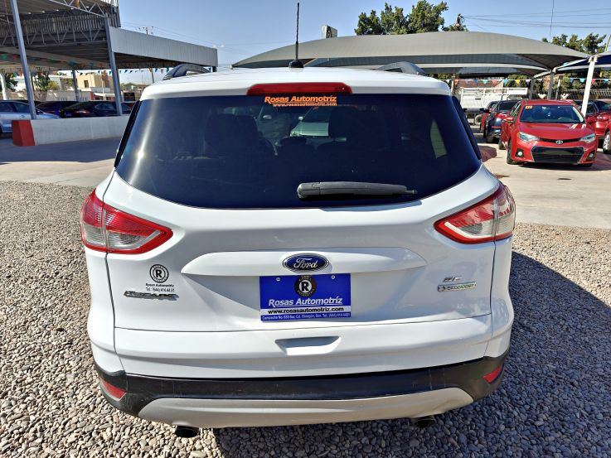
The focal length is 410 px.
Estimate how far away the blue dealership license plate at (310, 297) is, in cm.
136.2
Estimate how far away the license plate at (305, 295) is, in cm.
136.2
